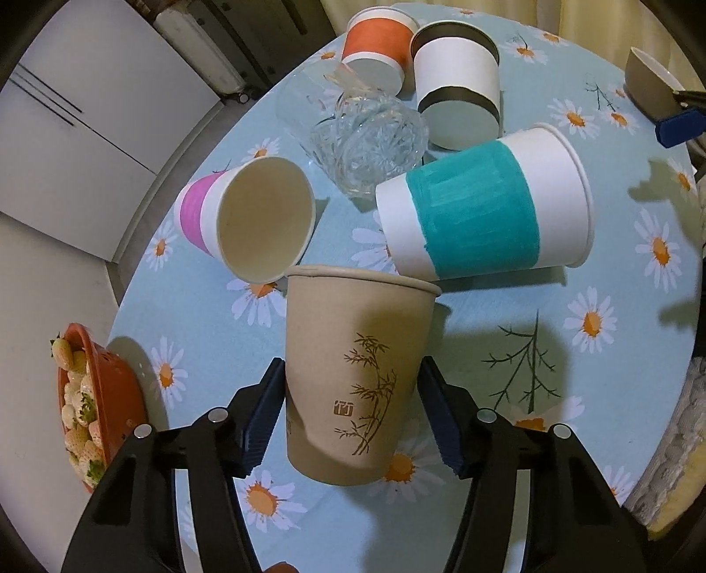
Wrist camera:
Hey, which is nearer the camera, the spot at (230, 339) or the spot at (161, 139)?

The spot at (230, 339)

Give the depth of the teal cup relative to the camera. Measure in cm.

9 centimetres

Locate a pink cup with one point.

(247, 221)

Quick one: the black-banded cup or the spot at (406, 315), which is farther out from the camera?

The black-banded cup

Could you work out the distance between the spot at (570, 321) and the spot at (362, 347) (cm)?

13 centimetres

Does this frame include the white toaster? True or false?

False

